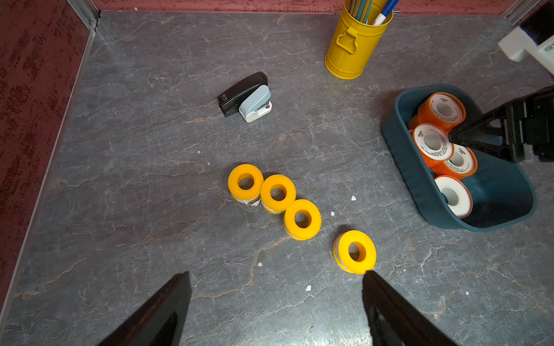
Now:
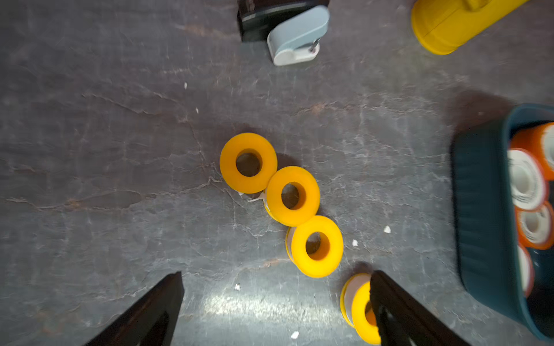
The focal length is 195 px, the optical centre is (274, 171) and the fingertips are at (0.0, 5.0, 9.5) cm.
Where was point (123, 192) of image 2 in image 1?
[176, 223]
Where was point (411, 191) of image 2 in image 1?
[362, 168]
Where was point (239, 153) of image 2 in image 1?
[238, 178]
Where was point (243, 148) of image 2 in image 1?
[240, 174]
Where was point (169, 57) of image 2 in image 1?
[186, 140]
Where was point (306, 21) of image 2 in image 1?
[257, 94]
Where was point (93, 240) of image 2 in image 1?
[165, 257]
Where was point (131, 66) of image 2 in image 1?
[166, 152]
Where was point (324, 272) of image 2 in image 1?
[312, 233]
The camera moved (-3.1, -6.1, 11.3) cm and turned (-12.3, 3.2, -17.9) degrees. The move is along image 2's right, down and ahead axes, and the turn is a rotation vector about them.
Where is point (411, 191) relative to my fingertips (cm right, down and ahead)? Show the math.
Same point in image 1: (362, 168)
Lens distortion: small
Without the rotation = (362, 168) rotated by (12.3, -3.2, 17.9) degrees = (353, 152)
Parallax in x = 353 - 411 = -58 px
Pixels from centre = 353 - 274 = 79 px
Depth = (focal length * move right - pixels from centre * move ahead) / parallax = (195 * (-3.1) - 79 * 11.3) / (-58) = (-604.5 - 892.7) / (-58) = -1497.2 / (-58) = 25.8 cm
Right of the camera ~ 18.2 cm
Down from the camera ~ 2.5 cm
Offset = (right, down, depth) - fingertips = (18.2, 2.5, 25.8) - (0.0, 5.0, 9.5) = (18.2, -2.5, 16.3) cm
Between the fingers? no
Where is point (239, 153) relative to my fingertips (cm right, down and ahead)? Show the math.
Same point in image 1: (238, 178)
Lens distortion: small, but non-square pixels can throw off triangulation
Depth ~ 19.7 cm
Right of the camera = (x - centre x) * depth / focal length = (239 - 274) * 19.7 / 195 = -3.5 cm
Down from the camera = (y - centre y) * depth / focal length = (153 - 171) * 19.7 / 195 = -1.8 cm
Offset = (right, down, depth) - fingertips = (-3.5, -1.8, 19.7) - (0.0, 5.0, 9.5) = (-3.5, -6.8, 10.2) cm
Between the fingers? no
